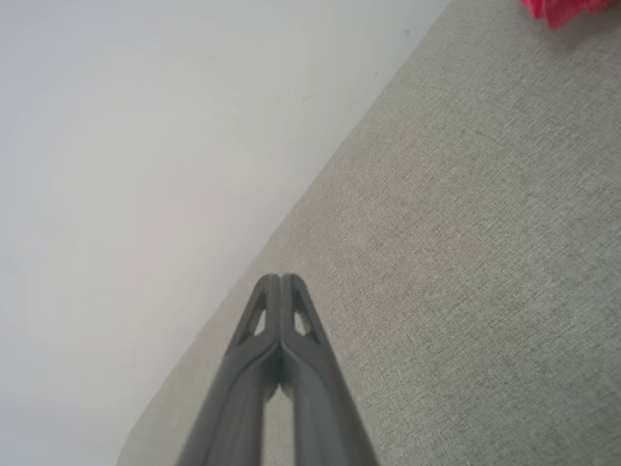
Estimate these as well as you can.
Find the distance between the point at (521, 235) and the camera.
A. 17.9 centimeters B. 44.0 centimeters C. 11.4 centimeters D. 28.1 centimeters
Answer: A
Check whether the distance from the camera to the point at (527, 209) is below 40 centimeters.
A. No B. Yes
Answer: B
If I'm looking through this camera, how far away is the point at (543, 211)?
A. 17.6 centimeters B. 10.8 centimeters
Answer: A
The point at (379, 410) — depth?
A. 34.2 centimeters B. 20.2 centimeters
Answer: B
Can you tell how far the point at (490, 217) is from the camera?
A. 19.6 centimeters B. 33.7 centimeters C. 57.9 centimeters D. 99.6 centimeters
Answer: A
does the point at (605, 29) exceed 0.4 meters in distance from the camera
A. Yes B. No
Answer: B
